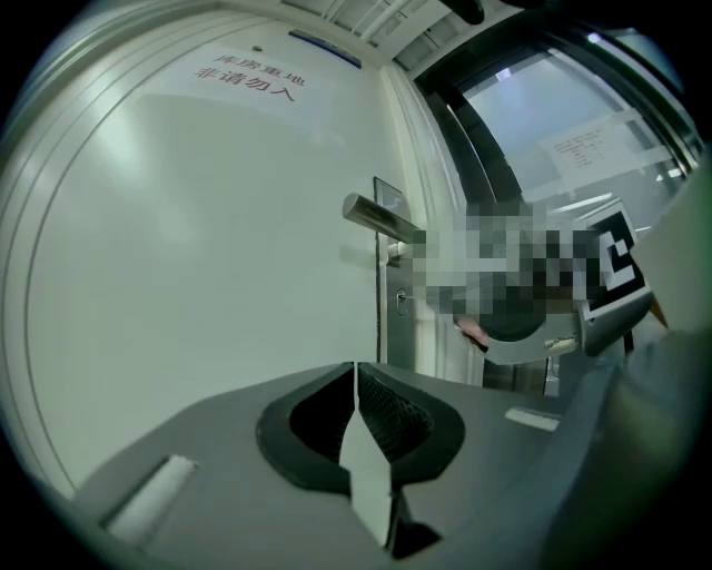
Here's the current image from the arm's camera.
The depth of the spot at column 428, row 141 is 32 cm.
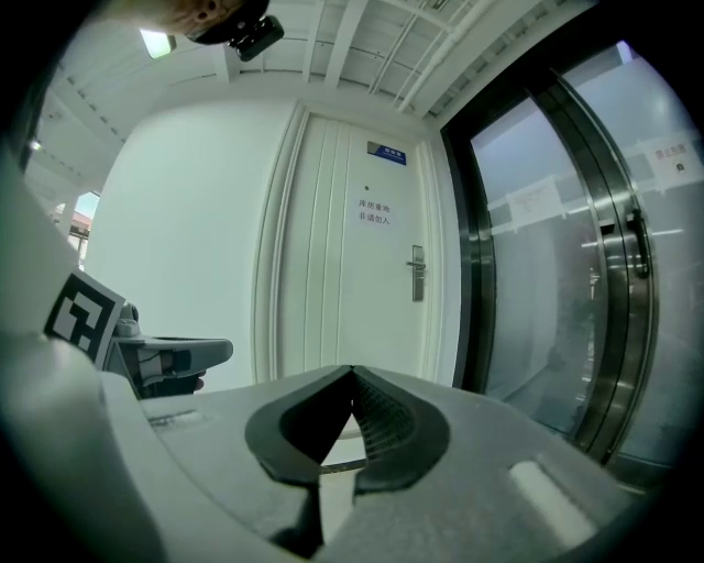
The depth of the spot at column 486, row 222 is 89 cm.
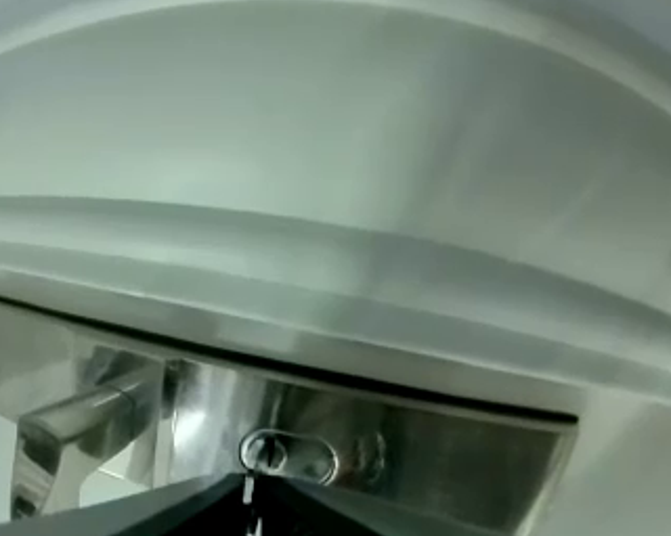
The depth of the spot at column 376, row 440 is 10 cm.
